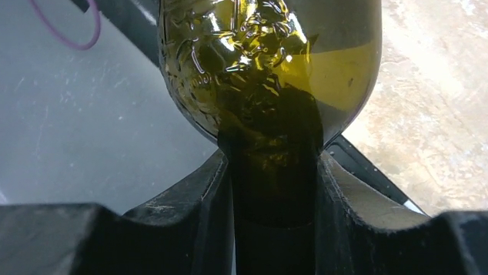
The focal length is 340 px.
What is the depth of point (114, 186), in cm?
53.3
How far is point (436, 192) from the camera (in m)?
0.455
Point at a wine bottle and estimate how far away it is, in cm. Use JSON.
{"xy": [271, 3], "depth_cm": 8.8}
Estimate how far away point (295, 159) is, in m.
0.105
